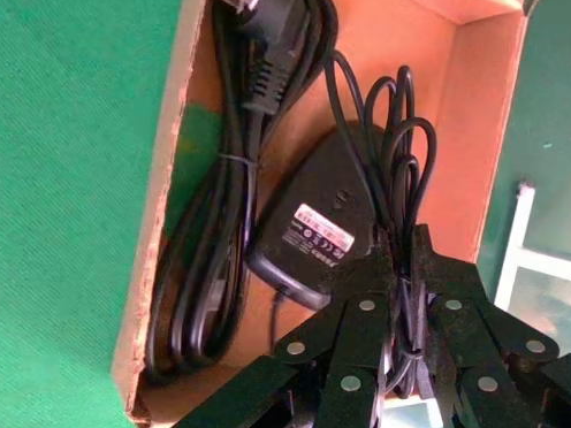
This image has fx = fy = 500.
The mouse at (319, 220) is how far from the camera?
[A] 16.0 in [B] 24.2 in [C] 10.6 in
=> [C]
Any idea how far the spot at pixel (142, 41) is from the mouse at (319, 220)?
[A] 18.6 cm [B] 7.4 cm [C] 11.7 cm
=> [C]
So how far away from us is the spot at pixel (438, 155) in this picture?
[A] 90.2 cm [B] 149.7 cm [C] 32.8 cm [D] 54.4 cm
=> [C]
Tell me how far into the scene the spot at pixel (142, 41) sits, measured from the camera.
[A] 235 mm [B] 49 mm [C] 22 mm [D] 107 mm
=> [A]
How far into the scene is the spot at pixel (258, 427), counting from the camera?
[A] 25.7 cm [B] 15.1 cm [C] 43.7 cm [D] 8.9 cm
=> [D]
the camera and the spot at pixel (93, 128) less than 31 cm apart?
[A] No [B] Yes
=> [B]
